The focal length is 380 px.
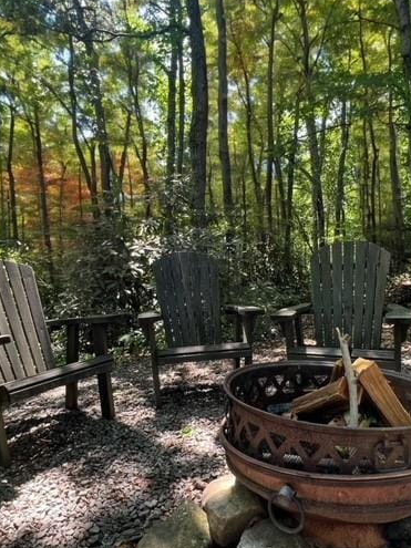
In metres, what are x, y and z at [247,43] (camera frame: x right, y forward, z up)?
(0.95, 8.74, 5.18)

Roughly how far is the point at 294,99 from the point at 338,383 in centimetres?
809

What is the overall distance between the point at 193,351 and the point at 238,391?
100 centimetres

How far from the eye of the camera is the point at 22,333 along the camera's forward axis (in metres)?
2.30

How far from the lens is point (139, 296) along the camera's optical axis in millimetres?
4470

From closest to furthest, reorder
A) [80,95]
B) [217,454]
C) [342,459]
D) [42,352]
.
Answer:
[342,459] < [217,454] < [42,352] < [80,95]

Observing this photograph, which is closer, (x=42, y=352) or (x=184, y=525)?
(x=184, y=525)

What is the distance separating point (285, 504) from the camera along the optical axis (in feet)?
3.52

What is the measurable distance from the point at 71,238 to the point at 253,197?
8.82 meters

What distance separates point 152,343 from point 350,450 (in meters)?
1.63

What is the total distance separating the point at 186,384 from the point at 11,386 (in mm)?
1422

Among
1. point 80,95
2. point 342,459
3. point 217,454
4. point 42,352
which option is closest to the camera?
point 342,459

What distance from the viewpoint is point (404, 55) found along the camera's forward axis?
4.93 meters

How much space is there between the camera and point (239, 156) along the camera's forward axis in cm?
1309

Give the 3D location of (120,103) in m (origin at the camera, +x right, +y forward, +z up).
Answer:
(-2.30, 10.45, 4.60)

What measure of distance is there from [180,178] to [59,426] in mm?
3527

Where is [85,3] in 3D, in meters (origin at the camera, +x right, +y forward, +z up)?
(-2.17, 7.09, 4.90)

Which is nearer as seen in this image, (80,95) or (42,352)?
(42,352)

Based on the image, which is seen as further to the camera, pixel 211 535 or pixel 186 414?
pixel 186 414

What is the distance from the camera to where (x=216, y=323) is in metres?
3.05

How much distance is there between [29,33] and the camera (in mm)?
6096

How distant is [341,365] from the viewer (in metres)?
1.56

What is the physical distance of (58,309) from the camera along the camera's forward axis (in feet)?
14.6
